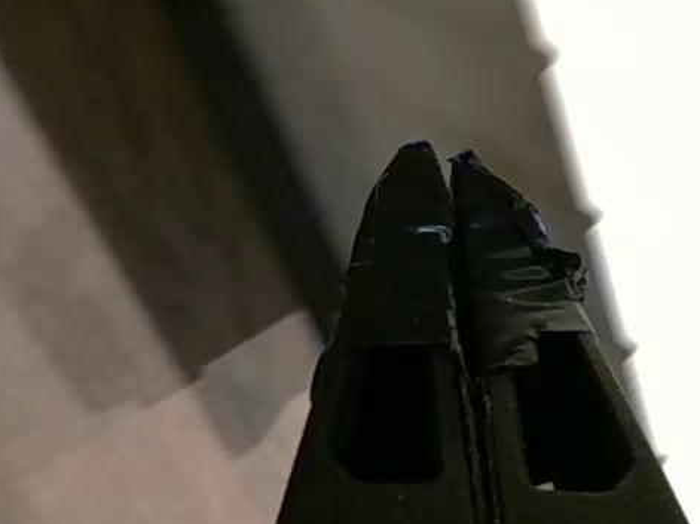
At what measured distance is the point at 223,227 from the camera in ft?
1.810

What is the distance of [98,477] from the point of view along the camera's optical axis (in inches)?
22.85

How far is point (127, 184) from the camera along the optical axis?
52.0 cm

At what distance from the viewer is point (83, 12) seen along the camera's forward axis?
47.6 cm

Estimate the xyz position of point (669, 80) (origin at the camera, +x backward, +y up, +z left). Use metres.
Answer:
(-0.259, 0.050, -0.087)

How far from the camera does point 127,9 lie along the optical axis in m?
0.484

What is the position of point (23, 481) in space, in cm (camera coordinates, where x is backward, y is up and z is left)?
(-55.9, -12.8, 19.1)

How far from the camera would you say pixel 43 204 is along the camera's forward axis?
1.656 feet

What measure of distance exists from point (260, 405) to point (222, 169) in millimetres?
160

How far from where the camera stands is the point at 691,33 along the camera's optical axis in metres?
0.256

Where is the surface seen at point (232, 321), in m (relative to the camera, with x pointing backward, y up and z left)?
(-0.577, -0.035, 0.071)

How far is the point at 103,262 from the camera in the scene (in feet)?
1.739

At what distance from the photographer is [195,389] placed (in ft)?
1.917
